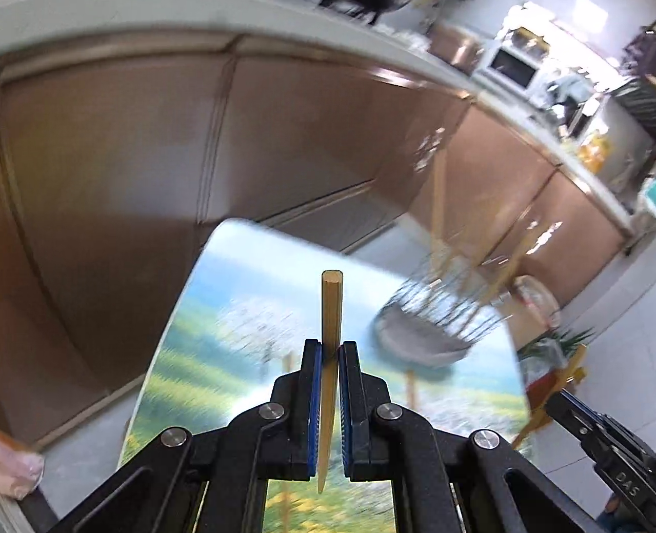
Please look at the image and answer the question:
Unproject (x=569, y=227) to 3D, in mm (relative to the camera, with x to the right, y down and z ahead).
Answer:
(1007, -163, 1030)

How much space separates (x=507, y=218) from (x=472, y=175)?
0.24m

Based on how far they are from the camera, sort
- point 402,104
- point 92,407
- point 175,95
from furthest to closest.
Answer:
point 402,104, point 92,407, point 175,95

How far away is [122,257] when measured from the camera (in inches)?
14.53

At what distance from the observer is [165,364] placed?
12.25 inches

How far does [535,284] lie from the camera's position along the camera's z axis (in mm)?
1175

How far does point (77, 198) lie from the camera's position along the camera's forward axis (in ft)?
0.84

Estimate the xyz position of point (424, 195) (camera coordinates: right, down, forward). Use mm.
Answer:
(459, -338, 1424)

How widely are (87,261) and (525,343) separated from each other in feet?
4.74

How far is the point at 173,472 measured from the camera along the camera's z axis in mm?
51

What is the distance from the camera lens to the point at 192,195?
40.6 centimetres

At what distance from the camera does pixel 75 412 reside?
1.527ft

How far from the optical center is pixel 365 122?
623 millimetres

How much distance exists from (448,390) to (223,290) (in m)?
0.36

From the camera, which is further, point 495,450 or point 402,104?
point 402,104

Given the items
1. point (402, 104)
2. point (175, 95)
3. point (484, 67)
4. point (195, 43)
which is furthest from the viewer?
point (484, 67)

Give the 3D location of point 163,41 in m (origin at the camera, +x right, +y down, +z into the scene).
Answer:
(-0.158, -0.214, 0.214)

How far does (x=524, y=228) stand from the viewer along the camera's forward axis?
116.8 cm

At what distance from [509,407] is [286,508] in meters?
0.41

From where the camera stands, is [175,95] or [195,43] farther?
[175,95]

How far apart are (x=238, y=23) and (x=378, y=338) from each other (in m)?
0.45

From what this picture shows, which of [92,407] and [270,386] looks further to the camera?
[92,407]

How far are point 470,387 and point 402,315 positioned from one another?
191 millimetres
